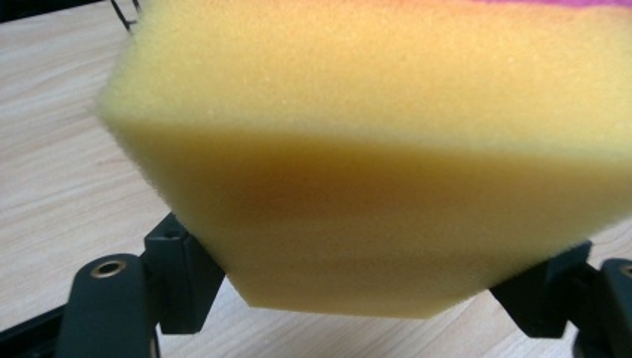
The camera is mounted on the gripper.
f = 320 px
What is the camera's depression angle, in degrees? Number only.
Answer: 55
